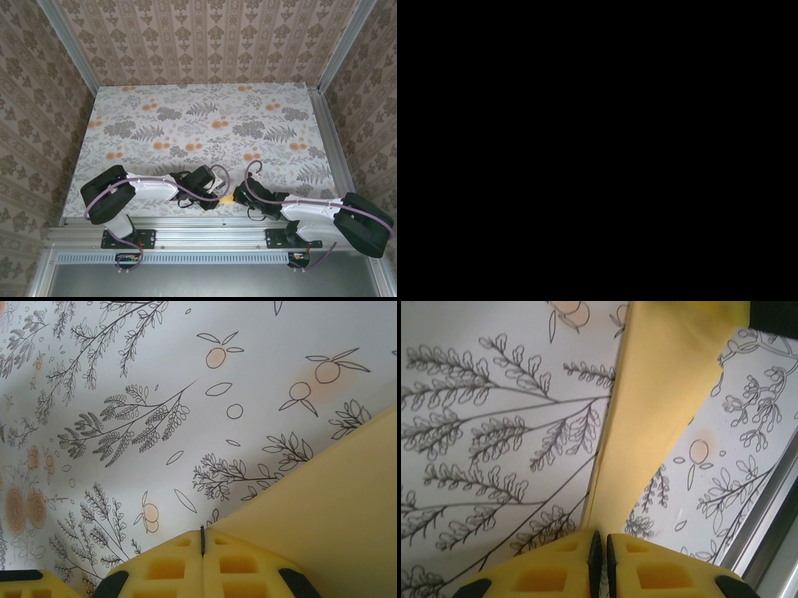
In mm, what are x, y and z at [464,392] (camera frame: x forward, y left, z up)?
(78, 36, 15)

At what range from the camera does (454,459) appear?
78mm

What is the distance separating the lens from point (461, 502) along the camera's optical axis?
80 millimetres

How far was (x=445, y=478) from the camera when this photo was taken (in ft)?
0.26

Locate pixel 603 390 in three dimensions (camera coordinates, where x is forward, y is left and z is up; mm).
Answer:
(94, -1, 19)

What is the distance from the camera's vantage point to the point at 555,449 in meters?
0.09

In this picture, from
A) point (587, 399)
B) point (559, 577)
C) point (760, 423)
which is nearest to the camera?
point (559, 577)

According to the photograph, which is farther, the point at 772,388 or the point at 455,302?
the point at 772,388

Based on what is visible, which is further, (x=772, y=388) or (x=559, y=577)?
(x=772, y=388)

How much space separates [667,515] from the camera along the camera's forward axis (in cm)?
10.7

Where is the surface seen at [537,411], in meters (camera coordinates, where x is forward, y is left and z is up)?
(0.086, 0.018, 0.011)

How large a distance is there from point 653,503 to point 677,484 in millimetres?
12

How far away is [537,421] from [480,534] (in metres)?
0.04

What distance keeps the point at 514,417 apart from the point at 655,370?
4.9 cm

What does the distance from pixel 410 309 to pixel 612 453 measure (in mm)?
67

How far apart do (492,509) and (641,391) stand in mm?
58

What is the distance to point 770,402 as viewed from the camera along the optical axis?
4.91 inches

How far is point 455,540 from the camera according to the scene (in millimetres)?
80

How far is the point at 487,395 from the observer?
8.0 centimetres

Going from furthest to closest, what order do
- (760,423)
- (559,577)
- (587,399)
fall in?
(760,423) > (587,399) > (559,577)

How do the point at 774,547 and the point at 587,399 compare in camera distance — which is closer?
the point at 587,399

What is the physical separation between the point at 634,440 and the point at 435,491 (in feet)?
0.20

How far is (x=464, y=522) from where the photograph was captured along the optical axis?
80mm
